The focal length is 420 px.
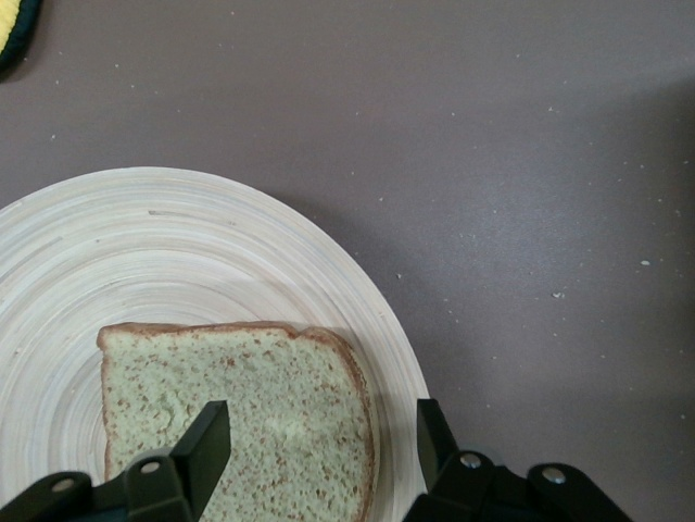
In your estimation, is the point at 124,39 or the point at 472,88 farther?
the point at 124,39

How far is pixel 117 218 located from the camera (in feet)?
0.731

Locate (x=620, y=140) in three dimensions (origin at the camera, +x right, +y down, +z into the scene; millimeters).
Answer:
(148, -67, 227)

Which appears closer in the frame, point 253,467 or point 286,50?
point 253,467

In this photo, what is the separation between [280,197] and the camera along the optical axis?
0.249 metres

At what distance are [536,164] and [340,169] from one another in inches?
4.33

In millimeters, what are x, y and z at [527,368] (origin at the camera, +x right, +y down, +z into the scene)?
(94, 56, 223)

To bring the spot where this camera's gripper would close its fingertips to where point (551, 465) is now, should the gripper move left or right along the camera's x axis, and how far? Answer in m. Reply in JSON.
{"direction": "right", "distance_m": 0.061}

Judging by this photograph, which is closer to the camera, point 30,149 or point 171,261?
point 171,261

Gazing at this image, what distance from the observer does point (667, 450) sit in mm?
211

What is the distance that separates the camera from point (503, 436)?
22.1 centimetres

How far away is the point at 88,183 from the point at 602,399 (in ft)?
0.951

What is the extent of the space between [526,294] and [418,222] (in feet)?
0.229

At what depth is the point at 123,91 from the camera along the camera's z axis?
268mm

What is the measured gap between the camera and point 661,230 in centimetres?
22.1

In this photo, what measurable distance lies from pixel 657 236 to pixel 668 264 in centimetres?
1.6

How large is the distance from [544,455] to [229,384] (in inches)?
6.52

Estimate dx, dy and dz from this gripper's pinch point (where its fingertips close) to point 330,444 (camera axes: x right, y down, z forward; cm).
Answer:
(0.2, 2.2, 2.4)

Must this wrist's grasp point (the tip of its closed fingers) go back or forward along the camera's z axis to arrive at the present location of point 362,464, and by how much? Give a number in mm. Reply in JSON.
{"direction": "forward", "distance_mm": 20}

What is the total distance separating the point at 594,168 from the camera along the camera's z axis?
0.228m

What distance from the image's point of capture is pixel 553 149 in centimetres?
23.1

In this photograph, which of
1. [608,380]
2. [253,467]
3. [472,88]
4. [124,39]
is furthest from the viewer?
[124,39]

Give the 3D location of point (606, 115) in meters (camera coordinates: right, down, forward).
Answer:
(0.141, -0.081, 0.230)

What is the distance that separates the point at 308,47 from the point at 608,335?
0.237m

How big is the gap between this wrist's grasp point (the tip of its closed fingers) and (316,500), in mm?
53

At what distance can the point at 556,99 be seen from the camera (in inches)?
9.20

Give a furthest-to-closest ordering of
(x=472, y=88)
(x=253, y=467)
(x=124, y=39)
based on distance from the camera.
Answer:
(x=124, y=39) > (x=472, y=88) > (x=253, y=467)
